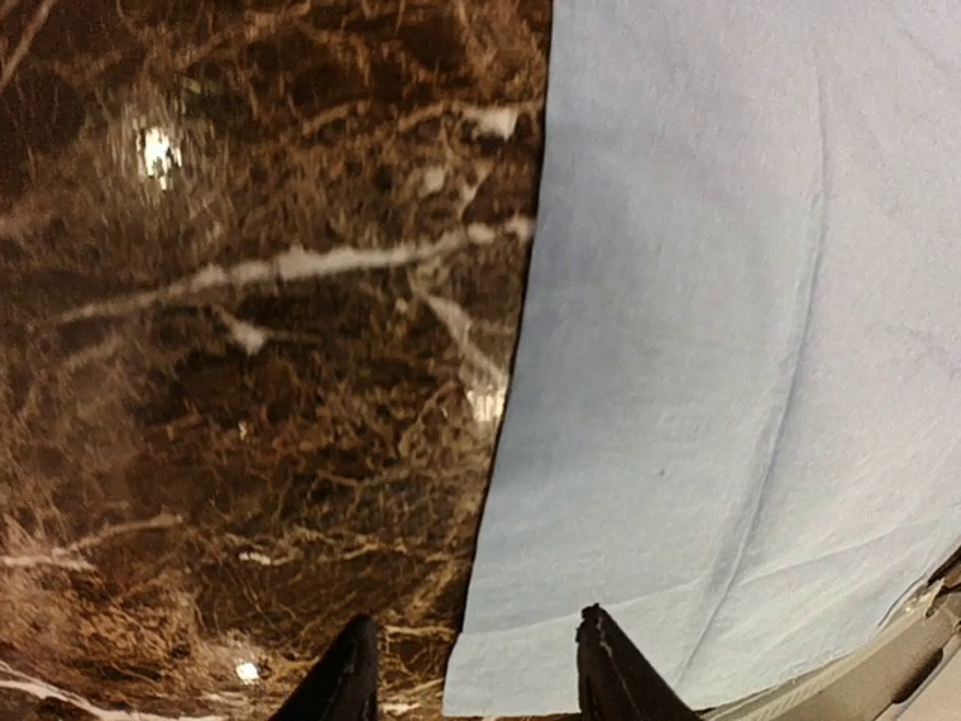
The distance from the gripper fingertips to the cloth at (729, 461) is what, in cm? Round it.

10

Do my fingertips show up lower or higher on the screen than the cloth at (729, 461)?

lower

